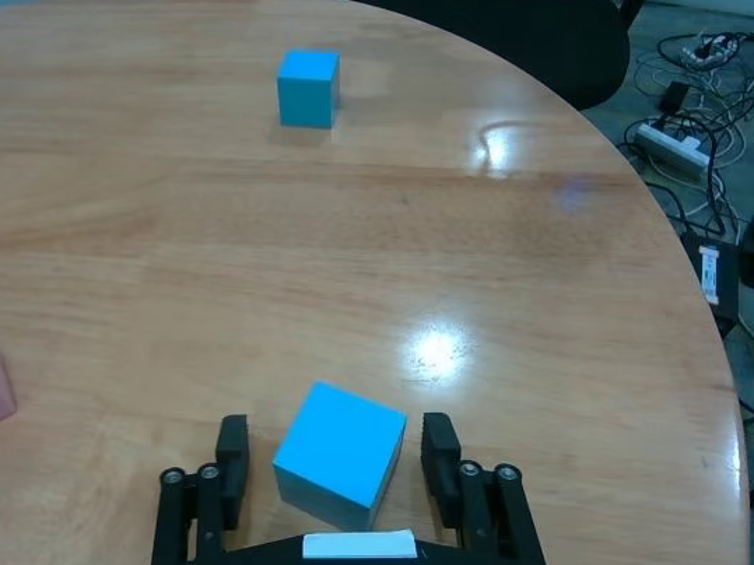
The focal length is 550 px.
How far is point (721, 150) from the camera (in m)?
1.437
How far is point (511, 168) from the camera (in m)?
0.276
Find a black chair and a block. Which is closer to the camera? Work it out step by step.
Black chair: at (518, 13), depth ≈ 106.9 cm
Block: at (339, 452), depth ≈ 14.9 cm
Compare the depths: 14.9 < 106.9
Answer: block
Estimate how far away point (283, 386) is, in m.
0.202
